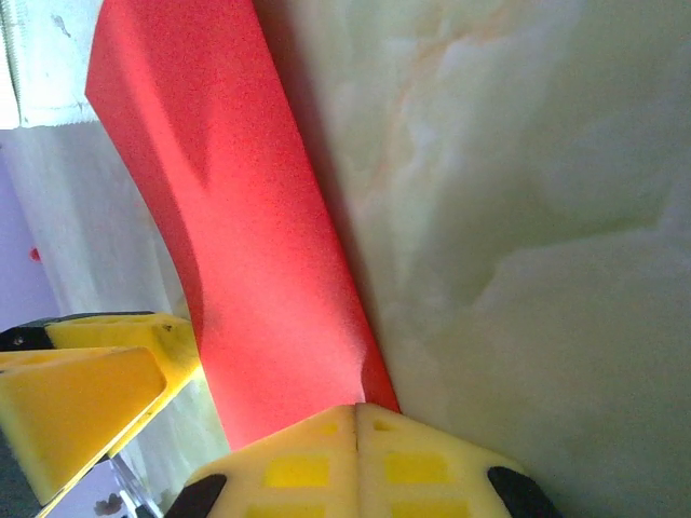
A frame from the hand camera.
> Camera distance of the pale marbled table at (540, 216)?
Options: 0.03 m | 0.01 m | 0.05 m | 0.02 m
0.05 m
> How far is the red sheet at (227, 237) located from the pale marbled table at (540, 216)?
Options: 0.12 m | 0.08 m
0.08 m
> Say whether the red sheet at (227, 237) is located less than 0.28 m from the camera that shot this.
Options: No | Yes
Yes
